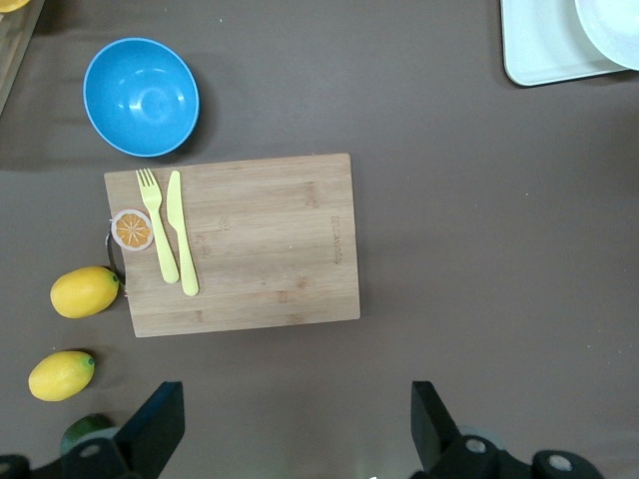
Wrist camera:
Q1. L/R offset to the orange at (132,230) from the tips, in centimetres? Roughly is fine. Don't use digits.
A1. Twenty-five centimetres to the left.

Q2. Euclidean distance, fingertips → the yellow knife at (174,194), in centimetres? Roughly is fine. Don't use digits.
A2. Forty-two centimetres.

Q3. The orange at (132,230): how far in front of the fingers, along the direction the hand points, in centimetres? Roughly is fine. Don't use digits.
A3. Thirty-six centimetres.

